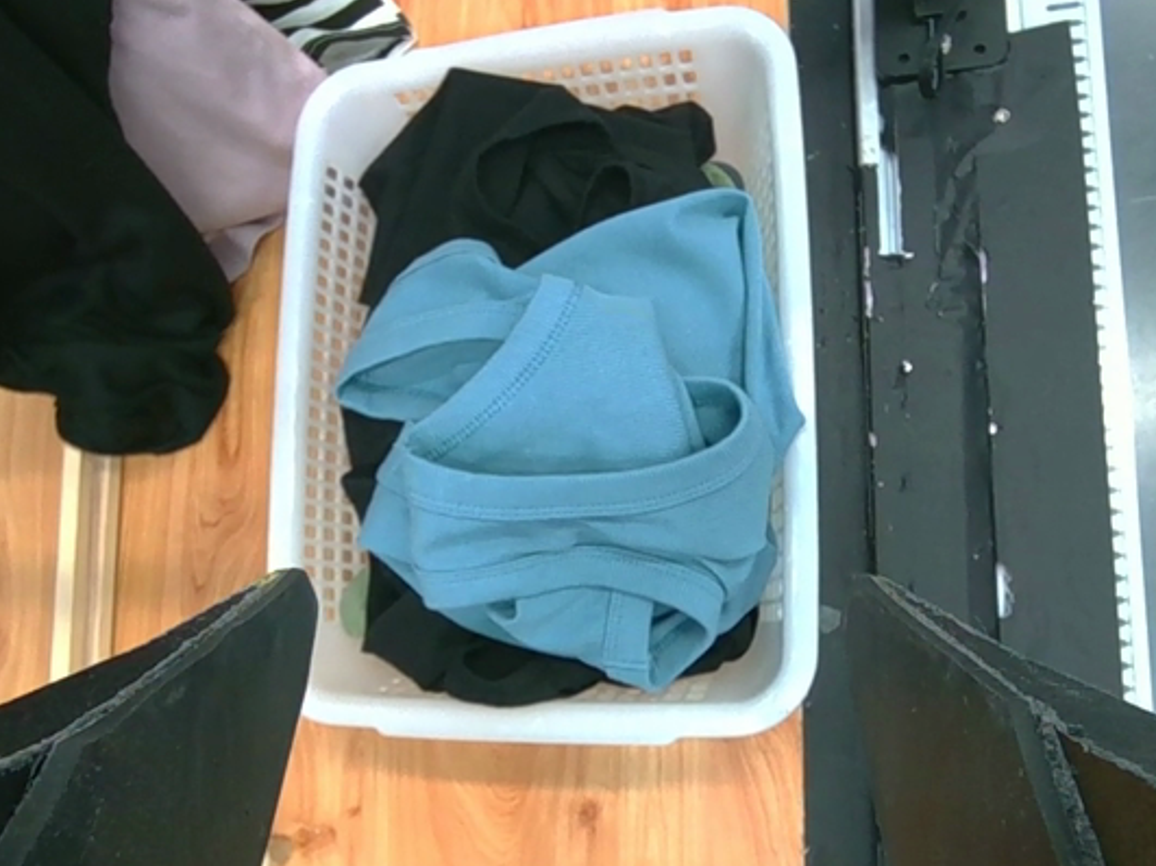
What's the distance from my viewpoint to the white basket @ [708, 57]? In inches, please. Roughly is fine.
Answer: 18 inches.
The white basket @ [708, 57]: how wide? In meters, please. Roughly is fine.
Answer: 0.27 meters.
